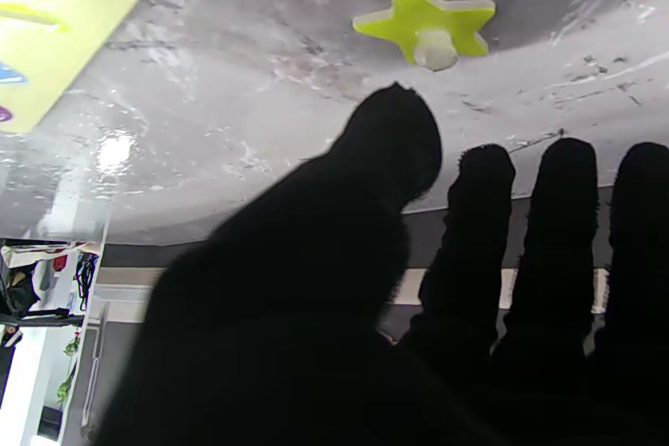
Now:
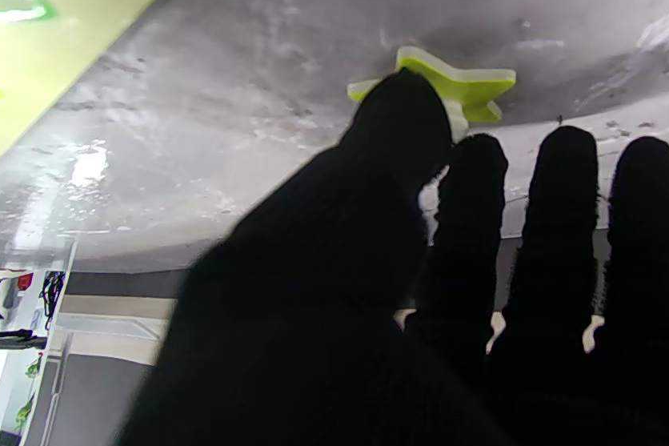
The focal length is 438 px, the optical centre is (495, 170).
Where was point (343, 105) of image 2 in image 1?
[349, 41]
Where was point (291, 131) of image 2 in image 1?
[306, 71]
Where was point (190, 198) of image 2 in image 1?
[217, 151]
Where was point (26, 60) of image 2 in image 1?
out of view
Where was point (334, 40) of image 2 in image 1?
out of view
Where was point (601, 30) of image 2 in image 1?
out of view
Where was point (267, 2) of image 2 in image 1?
out of view
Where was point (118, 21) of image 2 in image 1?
out of view
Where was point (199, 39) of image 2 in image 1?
out of view
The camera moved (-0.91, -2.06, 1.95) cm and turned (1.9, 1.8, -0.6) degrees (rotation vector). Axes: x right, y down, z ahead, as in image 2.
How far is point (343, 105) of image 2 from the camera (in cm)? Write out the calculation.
In image 1: (349, 41)
Lens distortion: small
With the camera's turn undone = (349, 41) rotated by (-1.9, -1.8, 0.6) degrees = (336, 54)
Parallax in y = 54 - 105 = -51 px
Pixels from centre = 54 - 170 = -116 px
Depth = (focal length * move down - pixels from centre * move ahead) / parallax = (438 * (-2.06) - (-116) * 1.95) / (-51) = (-902.28 - (-226.2)) / (-51) = -676.08 / (-51) = 13.3 cm
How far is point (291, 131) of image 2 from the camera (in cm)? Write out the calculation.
In image 1: (306, 71)
Lens distortion: small
With the camera's turn undone = (306, 71) rotated by (-1.9, -1.8, 0.6) degrees = (292, 83)
Parallax in y = 83 - 131 = -48 px
Pixels from centre = 83 - 170 = -87 px
Depth = (focal length * move down - pixels from centre * move ahead) / parallax = (438 * (-2.06) - (-87) * 1.95) / (-48) = (-902.28 - (-169.65)) / (-48) = -732.63 / (-48) = 15.3 cm
